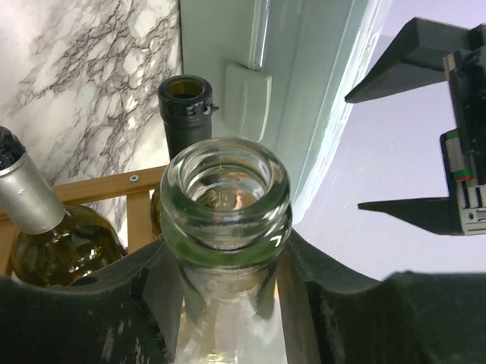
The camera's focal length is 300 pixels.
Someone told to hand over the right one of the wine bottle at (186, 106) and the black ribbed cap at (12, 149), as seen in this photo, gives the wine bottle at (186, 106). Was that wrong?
No
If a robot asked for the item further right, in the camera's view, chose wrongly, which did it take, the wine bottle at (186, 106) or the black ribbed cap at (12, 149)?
The black ribbed cap
